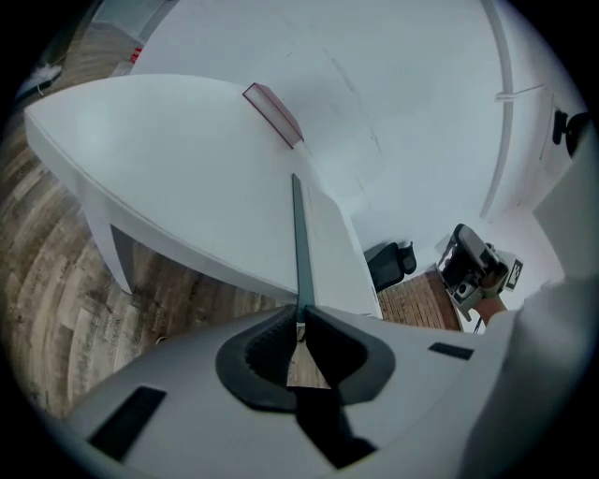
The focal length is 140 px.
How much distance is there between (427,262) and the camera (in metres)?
1.196

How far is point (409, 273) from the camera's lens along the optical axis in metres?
1.101

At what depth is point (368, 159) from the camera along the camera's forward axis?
0.568m

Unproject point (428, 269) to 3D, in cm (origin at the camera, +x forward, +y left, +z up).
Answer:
(126.6, -146.8, -36.3)

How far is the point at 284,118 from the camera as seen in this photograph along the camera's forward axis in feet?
0.837

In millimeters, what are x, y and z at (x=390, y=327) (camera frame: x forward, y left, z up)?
(61, -49, -48)

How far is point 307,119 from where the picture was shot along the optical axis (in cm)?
44.4

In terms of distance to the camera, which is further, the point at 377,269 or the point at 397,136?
the point at 377,269

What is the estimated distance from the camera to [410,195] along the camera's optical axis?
28.08 inches

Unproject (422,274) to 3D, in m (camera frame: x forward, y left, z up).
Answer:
(1.309, -1.426, -0.423)

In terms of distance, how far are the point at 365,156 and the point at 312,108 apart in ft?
1.019

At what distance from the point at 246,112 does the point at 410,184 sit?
867mm

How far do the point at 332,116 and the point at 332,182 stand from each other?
0.302m

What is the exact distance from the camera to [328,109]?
417 mm

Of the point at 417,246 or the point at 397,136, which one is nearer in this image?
the point at 397,136

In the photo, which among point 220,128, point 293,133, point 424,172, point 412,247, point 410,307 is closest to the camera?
point 220,128

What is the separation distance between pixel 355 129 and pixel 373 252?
992 mm

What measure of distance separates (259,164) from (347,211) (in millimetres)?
739

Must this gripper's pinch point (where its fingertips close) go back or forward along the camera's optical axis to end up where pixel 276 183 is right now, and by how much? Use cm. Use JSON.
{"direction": "forward", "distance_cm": 6.0}

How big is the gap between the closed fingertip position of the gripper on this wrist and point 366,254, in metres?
1.235

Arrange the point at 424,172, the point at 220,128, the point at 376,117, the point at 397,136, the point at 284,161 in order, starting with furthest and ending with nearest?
the point at 424,172
the point at 397,136
the point at 376,117
the point at 284,161
the point at 220,128

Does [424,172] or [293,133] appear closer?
[293,133]

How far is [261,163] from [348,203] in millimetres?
694

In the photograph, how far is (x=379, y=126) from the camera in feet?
1.480

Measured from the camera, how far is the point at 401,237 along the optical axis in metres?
1.017

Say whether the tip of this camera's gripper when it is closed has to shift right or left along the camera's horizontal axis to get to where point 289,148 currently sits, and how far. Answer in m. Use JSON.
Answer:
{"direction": "left", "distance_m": 0.032}

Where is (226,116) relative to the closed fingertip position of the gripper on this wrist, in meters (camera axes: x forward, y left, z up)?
(0.027, 0.104, 0.212)
